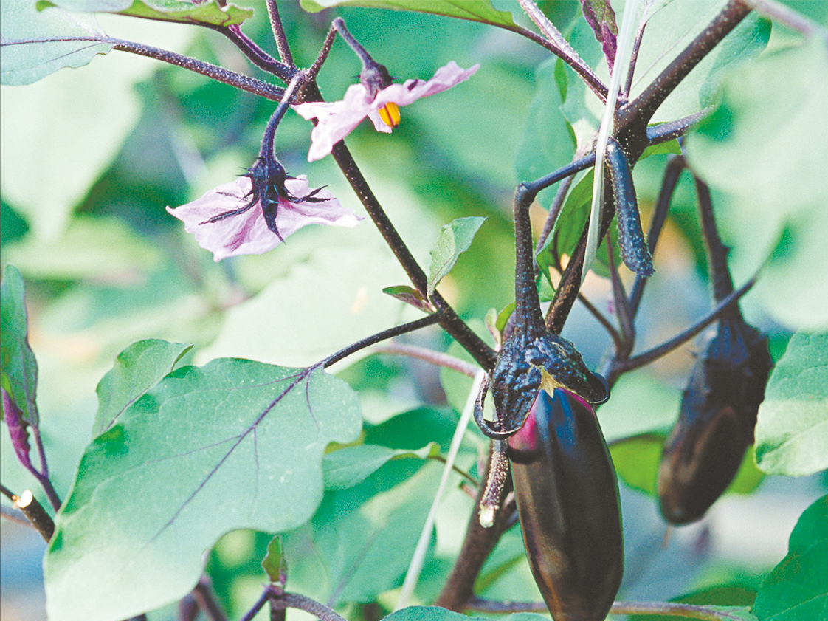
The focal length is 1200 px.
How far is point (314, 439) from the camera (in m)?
0.371
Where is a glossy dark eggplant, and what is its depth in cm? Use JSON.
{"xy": [568, 509], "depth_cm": 38.1}
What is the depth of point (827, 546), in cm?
43.8
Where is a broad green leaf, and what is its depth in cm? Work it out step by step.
Pixel: (189, 483)
Opposite edges: (47, 598), (325, 374)
Size in pixels = sqrt((325 - 47)^2 + (598 - 374)^2) = 357 px
True size ≈ 10.7 cm
Depth = focal length * true size / size in pixels = 1200 * 10.7 / 357 = 36.0 cm
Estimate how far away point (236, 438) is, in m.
0.373
